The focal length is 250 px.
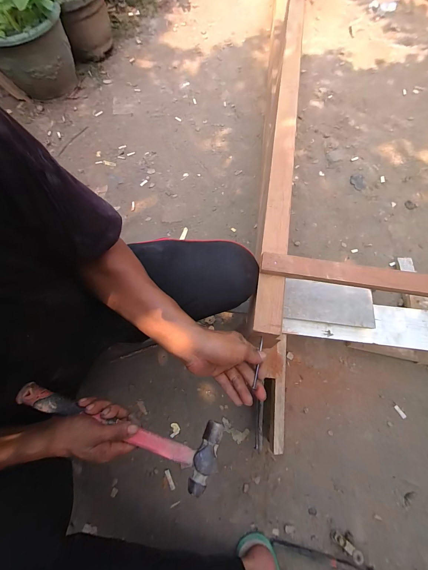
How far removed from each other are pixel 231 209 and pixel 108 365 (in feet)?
2.00

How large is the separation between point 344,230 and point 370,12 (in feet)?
4.15

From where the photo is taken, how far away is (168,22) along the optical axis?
1249 mm

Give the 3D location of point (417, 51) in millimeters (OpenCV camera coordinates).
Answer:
(892, -1025, 1094)

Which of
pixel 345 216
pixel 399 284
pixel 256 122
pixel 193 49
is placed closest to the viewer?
pixel 399 284

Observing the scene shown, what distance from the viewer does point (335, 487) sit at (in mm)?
564

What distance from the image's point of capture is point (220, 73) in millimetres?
1113

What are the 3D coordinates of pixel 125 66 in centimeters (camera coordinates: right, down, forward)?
(-40.0, -99.1, 113.0)

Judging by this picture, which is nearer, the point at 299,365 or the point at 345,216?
the point at 299,365

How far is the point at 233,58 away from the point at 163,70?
329mm

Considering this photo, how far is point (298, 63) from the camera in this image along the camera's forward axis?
0.65 meters

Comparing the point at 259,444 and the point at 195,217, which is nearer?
the point at 259,444

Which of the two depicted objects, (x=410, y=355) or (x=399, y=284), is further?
(x=410, y=355)

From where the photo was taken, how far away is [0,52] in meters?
0.84

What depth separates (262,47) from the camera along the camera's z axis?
116.5 centimetres

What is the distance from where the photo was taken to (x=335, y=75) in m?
1.08

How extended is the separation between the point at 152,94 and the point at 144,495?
139.2cm

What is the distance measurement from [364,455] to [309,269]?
48.6 centimetres

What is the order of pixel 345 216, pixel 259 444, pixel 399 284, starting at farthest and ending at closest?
pixel 345 216
pixel 259 444
pixel 399 284

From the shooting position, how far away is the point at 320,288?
0.56m

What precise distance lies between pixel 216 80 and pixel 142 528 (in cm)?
153.9

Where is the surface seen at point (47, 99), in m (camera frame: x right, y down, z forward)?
(-0.682, -0.758, 1.022)

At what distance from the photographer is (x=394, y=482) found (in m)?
0.56
